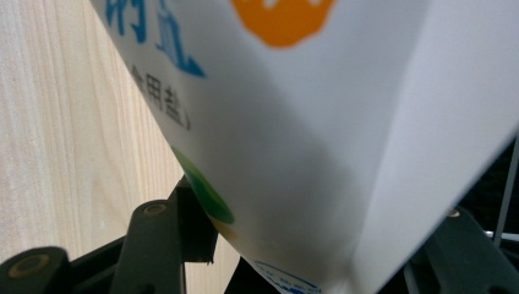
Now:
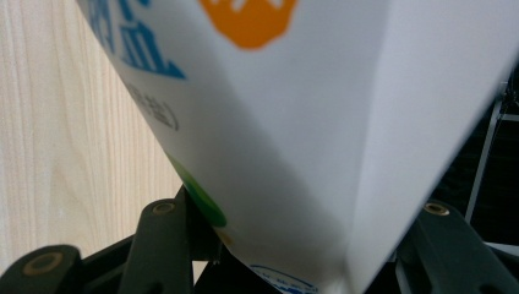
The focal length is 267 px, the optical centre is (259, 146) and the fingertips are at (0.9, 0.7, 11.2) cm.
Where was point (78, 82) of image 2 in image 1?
[111, 96]
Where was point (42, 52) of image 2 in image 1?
[78, 70]
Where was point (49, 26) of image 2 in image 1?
[83, 45]
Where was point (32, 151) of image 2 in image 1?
[74, 166]
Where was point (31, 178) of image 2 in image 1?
[74, 192]
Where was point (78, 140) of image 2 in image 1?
[114, 153]
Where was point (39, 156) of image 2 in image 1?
[80, 170]
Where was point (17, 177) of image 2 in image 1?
[63, 192]
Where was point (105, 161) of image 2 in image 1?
[139, 171]
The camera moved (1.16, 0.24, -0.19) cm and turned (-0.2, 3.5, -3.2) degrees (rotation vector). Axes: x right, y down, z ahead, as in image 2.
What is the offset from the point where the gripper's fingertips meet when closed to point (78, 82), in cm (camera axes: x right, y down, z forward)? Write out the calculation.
Same point in image 1: (111, 96)
Lens distortion: small
With the camera's turn undone = (111, 96) rotated by (0.2, -3.5, 3.2) degrees = (92, 84)
Disparity in x = 92 - 78 = 14 px
Pixels from centre = 92 - 259 = -167 px
Depth = (focal length * move right - pixels from centre * move ahead) / disparity = (267 * 1.16 - (-167) * (-0.19)) / 14 = (309.72 - 31.73) / 14 = 277.99 / 14 = 19.9 cm
Right of the camera = (x - centre x) * depth / focal length = (78 - 259) * 19.9 / 267 = -13.5 cm
Down from the camera = (y - centre y) * depth / focal length = (82 - 146) * 19.9 / 267 = -4.8 cm
From the fingertips = (right, down, depth) - fingertips = (-13.5, -4.8, 19.9) - (0.9, 0.7, 11.2) = (-14.4, -5.5, 8.7) cm
Between the fingers? no
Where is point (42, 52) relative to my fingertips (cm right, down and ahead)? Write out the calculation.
Same point in image 1: (78, 70)
Lens distortion: small
With the camera's turn undone = (78, 70) rotated by (0.2, -3.5, 3.2) degrees = (58, 55)
Disparity in x = 58 - 42 = 16 px
Pixels from centre = 58 - 259 = -201 px
Depth = (focal length * move right - pixels from centre * move ahead) / disparity = (267 * 1.16 - (-201) * (-0.19)) / 16 = (309.72 - 38.19) / 16 = 271.53 / 16 = 17.0 cm
Right of the camera: about -14.0 cm
Down from the camera: about -6.1 cm
From the fingertips = (right, down, depth) - fingertips = (-14.0, -6.1, 17.0) - (0.9, 0.7, 11.2) = (-14.9, -6.8, 5.8) cm
Between the fingers? no
